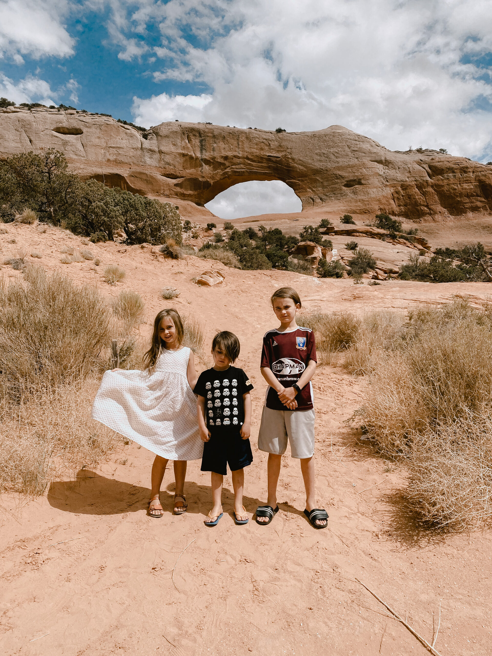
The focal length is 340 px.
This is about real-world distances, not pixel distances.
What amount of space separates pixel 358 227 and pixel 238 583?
30.0m

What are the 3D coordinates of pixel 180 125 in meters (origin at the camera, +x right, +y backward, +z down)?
(-7.30, -38.59, -22.70)

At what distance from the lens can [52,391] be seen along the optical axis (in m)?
3.81

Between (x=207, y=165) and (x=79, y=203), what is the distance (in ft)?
86.0

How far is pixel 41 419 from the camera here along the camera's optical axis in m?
3.35

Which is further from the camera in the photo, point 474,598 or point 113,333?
point 113,333

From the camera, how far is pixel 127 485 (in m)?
3.15

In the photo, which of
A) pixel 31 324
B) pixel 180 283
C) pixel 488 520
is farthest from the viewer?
pixel 180 283

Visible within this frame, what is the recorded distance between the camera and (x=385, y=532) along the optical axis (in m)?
2.42

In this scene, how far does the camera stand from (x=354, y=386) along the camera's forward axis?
17.4 ft

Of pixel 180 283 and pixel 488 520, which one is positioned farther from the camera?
pixel 180 283

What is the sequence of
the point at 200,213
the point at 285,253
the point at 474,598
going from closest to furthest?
the point at 474,598, the point at 285,253, the point at 200,213

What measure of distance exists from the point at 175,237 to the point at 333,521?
569 inches

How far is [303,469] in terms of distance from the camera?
2576 millimetres

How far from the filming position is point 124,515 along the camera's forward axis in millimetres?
2680

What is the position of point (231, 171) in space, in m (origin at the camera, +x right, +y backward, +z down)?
(-1.68, -39.22, -17.82)

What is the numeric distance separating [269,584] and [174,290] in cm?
826

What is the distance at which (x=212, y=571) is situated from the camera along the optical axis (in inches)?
84.6

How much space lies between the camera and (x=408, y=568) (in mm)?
2072

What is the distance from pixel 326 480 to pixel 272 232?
23134mm

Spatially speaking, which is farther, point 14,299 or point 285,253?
point 285,253

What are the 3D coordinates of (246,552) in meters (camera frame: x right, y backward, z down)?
(0.00, -2.31, 1.50)

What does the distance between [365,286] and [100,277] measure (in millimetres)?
8281
